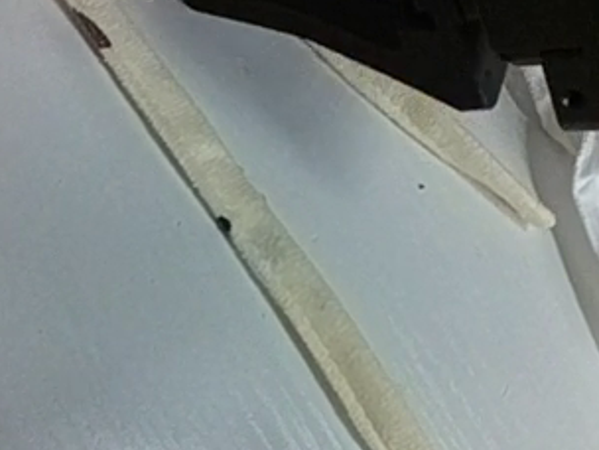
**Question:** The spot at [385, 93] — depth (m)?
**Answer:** 0.175 m

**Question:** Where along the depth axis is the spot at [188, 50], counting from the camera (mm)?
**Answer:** 155 mm

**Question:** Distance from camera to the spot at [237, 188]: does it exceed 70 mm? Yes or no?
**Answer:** Yes

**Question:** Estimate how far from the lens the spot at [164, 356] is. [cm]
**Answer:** 12.9 cm

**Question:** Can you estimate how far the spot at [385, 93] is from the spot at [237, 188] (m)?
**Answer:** 0.052 m

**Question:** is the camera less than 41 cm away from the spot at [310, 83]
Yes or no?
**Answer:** Yes

